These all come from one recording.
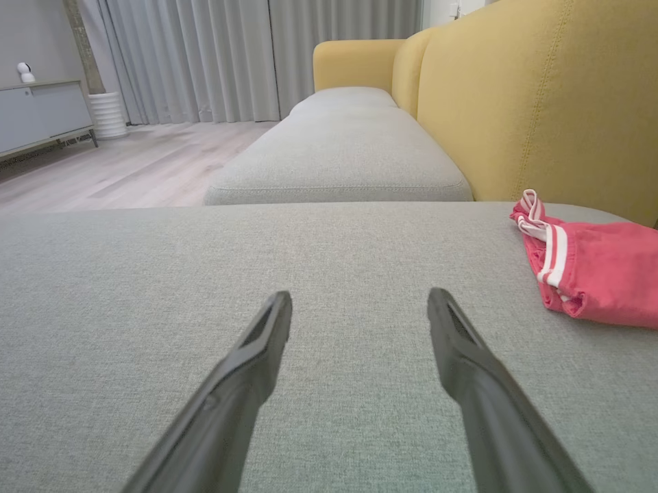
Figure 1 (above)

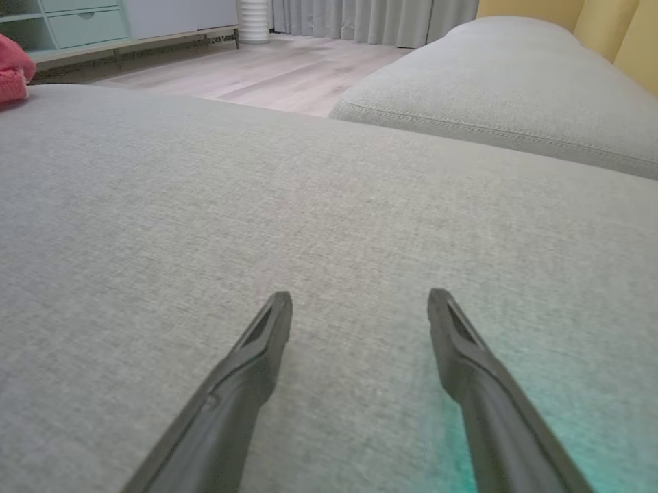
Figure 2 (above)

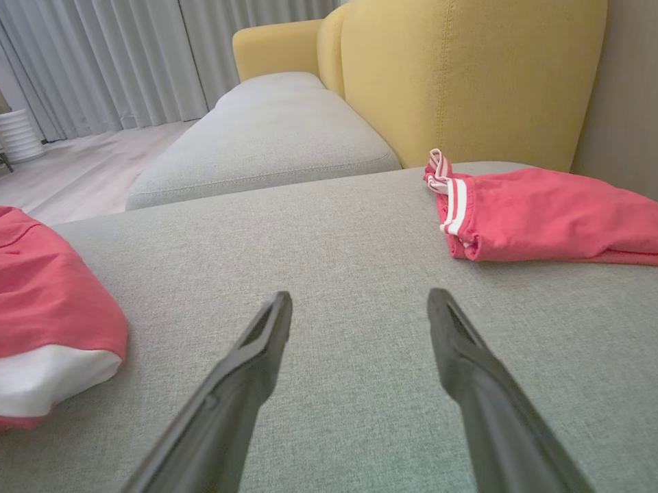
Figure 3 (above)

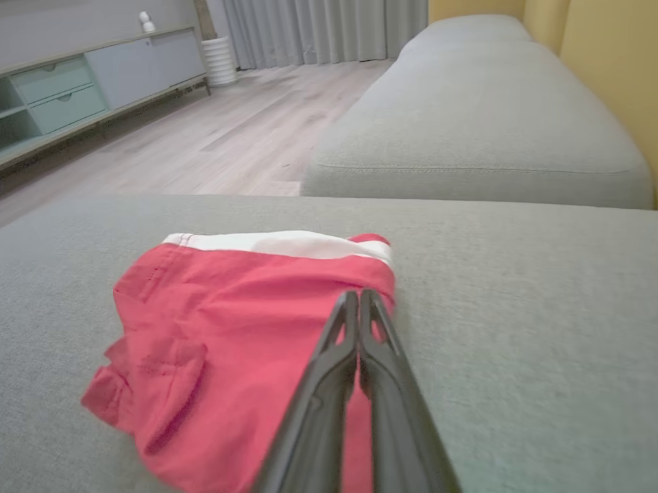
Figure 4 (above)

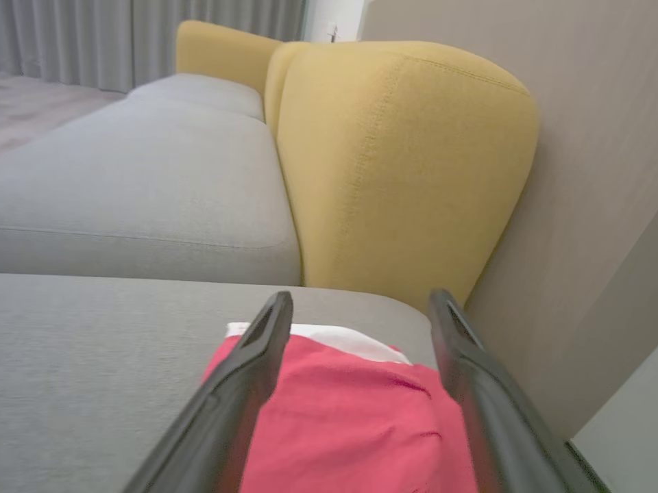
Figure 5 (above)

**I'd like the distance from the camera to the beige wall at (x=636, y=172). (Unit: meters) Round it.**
0.39 m

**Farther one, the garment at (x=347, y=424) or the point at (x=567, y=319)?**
the point at (x=567, y=319)

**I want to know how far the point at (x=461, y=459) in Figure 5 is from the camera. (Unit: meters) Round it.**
0.22 m

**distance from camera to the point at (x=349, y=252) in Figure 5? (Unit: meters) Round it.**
0.54 m

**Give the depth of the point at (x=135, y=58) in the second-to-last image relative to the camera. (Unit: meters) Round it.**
2.37 m

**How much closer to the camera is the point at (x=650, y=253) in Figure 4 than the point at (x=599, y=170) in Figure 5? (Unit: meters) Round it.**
0.19 m

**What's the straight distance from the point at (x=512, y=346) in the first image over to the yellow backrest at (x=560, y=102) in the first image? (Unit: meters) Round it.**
0.48 m

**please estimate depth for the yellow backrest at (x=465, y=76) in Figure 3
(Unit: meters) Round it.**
0.55 m

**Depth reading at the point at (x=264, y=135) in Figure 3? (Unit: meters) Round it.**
0.81 m

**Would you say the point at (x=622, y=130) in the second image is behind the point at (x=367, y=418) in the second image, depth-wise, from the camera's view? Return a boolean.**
true

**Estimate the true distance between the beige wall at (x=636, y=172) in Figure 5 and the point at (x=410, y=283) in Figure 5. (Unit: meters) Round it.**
0.34 m

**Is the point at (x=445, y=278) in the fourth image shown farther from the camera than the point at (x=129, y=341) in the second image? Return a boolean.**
true

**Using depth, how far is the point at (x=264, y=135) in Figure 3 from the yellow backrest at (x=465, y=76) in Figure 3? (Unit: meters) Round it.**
0.45 m

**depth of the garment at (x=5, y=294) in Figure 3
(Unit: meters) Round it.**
0.19 m

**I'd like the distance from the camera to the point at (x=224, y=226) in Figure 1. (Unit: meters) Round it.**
0.40 m

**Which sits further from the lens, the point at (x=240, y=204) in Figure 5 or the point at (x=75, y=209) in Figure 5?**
the point at (x=240, y=204) in Figure 5

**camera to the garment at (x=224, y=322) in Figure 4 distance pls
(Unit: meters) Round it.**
0.19 m

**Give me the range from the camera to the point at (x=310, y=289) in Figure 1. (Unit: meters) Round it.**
0.27 m

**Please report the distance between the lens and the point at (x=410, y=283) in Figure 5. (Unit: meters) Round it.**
0.57 m

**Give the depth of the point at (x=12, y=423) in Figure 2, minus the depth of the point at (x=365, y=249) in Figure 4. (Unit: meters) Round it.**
-0.12 m

